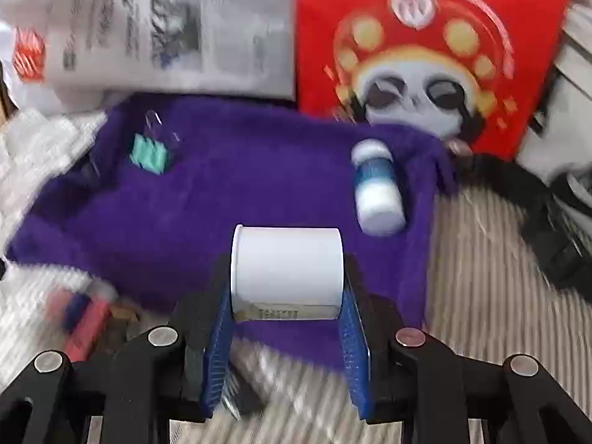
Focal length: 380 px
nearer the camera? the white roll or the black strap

the white roll

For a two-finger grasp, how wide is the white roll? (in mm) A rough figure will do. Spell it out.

thirty millimetres

